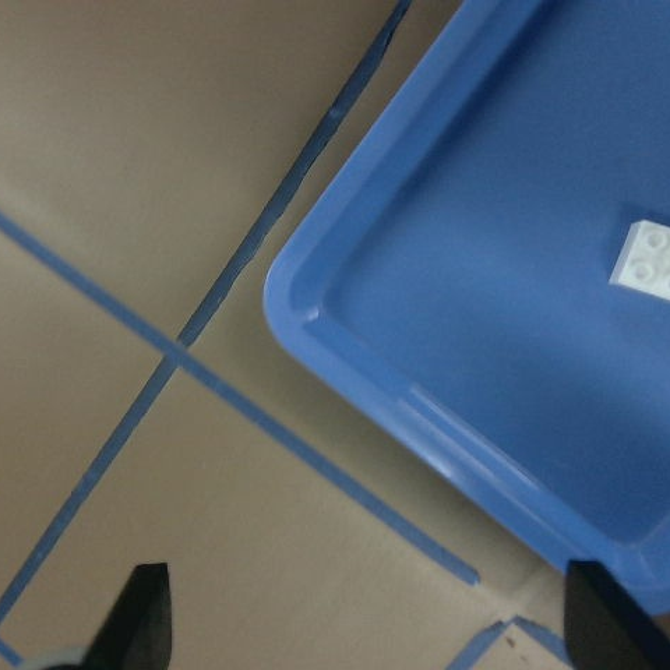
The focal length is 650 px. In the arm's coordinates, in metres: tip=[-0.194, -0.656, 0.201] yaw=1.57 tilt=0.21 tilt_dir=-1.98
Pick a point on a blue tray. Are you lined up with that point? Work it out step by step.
Blue tray: at (591, 408)
Going straight down, the gripper lands at: (413, 439)
Error right in the picture: about 0.090 m
Error up in the picture: about 0.012 m
Picture right, in the arm's axes = (cos(yaw), sin(yaw)) = (cos(1.57), sin(1.57)) = (0.001, 1.000)
Picture up, in the arm's axes = (-sin(yaw), cos(yaw)) = (-1.000, 0.001)
Move = error right * picture right + error up * picture up = 0.090 * (0.001, 1.000) + 0.012 * (-1.000, 0.001) = (-0.012, 0.090) m
New position = tip + move = (-0.194, -0.656) + (-0.012, 0.090) = (-0.206, -0.566) m
Distance to move = sqrt((-0.012)^2 + 0.090^2) = 0.091 m
Lined up (within 0.02 m)? 0.091 >= 0.02, so no
